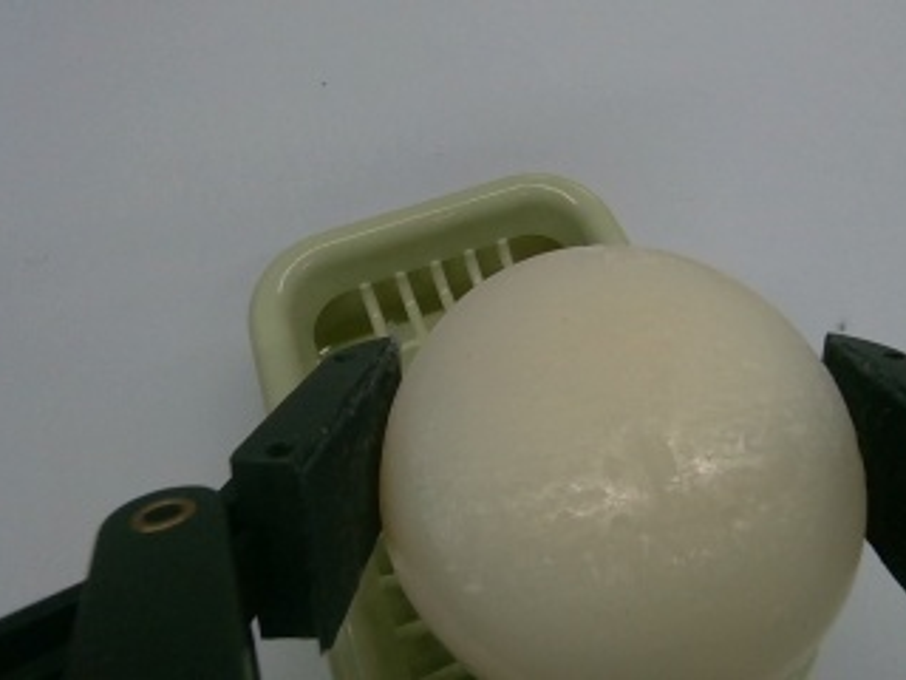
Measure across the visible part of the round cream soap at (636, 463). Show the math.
Actual size ≈ 6.1 cm
Edges: (383, 463), (859, 463)
Apparent size = 859 - 383 = 476 px
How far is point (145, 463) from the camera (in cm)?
14.7
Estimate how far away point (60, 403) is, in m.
0.15
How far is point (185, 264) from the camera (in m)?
0.17
